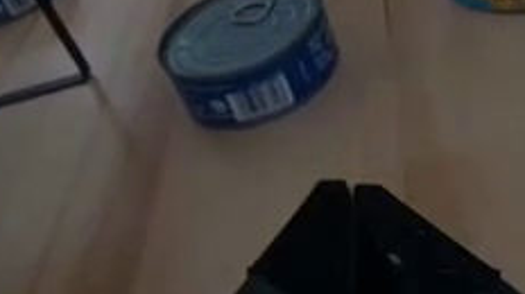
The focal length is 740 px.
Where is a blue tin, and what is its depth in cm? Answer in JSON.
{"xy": [247, 50], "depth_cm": 33.5}
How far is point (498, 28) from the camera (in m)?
0.338
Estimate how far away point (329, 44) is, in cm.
35.0
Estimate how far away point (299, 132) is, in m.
0.326
